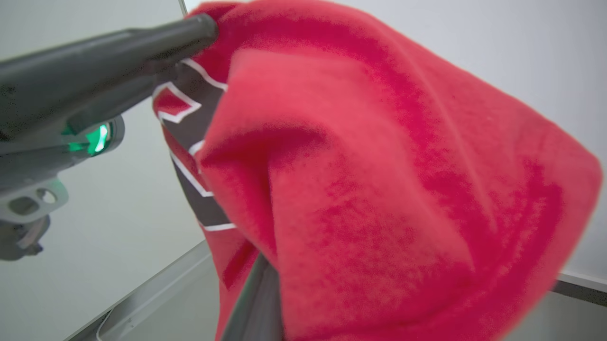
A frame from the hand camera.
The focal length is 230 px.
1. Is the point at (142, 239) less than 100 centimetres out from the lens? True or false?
true
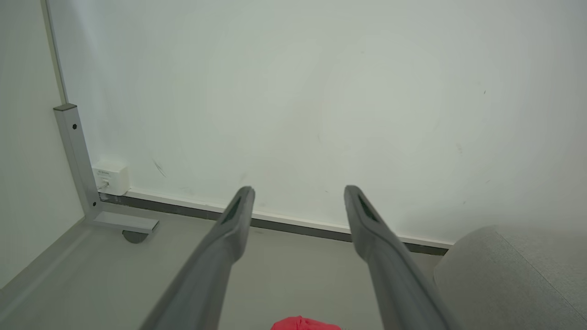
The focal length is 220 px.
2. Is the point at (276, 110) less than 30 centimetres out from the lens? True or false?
false
